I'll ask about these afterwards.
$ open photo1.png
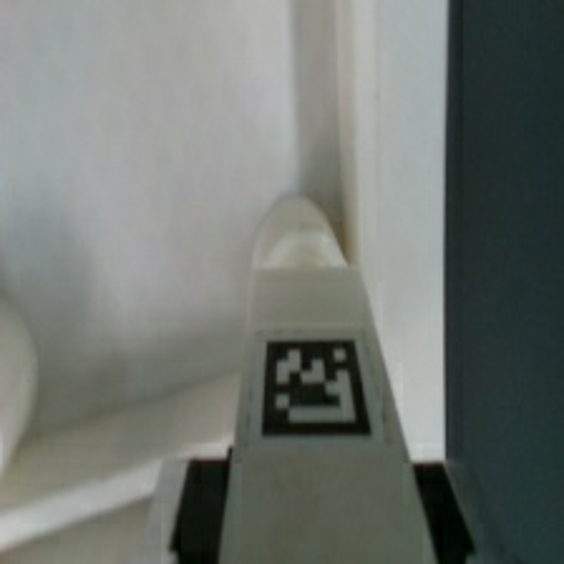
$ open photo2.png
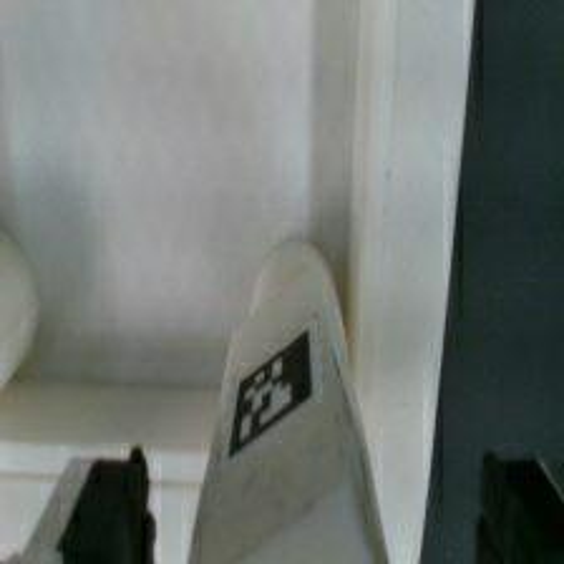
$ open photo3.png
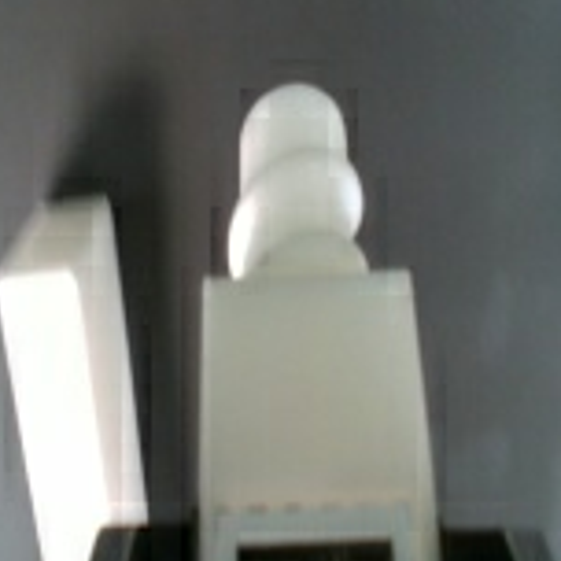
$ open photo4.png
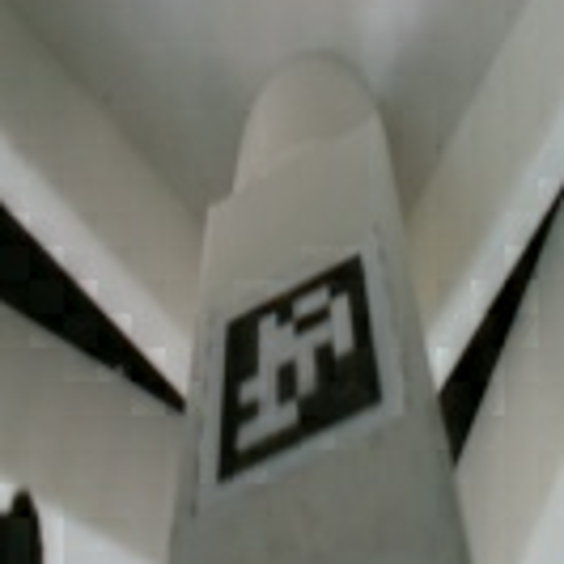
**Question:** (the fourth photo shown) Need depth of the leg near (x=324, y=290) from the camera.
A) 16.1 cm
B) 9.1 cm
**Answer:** B)

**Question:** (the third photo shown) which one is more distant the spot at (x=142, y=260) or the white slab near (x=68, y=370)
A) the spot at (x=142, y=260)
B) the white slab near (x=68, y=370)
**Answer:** A)

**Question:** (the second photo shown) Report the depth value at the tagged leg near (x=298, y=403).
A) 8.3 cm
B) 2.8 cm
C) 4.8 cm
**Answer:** A)

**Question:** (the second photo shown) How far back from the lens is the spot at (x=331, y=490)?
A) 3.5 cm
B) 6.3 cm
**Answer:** B)

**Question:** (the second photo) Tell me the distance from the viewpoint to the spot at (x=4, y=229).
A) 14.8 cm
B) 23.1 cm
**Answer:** A)

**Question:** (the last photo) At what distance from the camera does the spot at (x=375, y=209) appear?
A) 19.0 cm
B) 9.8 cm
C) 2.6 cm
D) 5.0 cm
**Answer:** B)

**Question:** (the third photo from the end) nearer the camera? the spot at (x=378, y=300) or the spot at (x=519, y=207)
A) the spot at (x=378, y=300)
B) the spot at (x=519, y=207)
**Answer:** A)

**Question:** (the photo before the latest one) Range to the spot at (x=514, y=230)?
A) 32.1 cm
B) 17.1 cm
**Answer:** B)

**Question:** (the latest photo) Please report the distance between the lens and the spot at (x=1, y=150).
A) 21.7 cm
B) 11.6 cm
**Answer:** B)

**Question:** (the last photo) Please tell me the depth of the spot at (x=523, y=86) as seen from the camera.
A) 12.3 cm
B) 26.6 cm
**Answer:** A)

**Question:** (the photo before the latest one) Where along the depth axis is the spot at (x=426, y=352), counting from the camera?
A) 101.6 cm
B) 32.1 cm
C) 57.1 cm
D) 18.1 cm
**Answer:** D)

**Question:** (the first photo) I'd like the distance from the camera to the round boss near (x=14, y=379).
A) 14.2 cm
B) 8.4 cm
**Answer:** A)

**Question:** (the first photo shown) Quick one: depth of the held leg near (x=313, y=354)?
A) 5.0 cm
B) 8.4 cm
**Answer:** B)

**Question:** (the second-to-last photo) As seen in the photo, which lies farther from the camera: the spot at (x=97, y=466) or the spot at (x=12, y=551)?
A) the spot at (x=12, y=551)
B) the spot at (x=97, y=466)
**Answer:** A)

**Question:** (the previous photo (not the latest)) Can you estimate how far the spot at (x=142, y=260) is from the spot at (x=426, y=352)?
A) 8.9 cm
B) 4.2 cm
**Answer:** A)

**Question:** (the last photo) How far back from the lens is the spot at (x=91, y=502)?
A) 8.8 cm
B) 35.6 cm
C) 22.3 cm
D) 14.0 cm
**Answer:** D)

